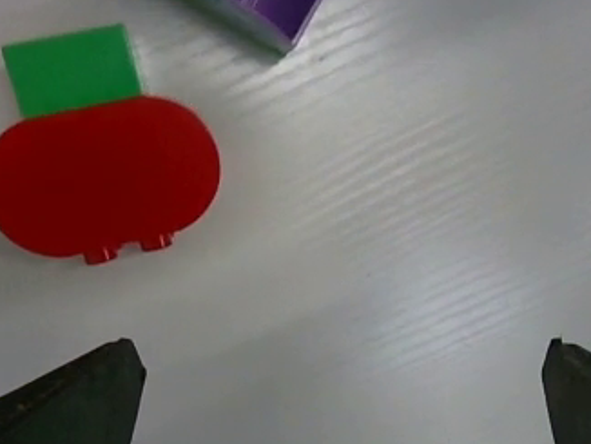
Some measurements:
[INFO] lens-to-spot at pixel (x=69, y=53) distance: 197 millimetres
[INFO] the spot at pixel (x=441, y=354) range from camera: 255 millimetres
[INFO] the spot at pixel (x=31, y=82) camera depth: 197 millimetres
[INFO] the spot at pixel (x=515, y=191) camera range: 250 millimetres
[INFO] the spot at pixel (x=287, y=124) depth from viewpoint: 236 millimetres
